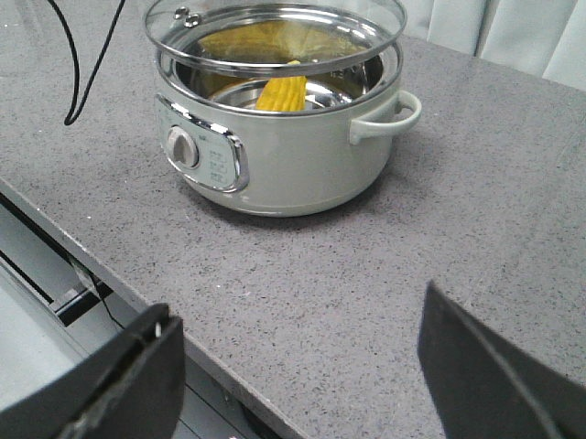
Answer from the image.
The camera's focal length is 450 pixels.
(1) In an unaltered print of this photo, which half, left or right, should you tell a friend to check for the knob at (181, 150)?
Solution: Left
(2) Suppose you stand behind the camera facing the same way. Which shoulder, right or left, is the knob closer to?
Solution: Left
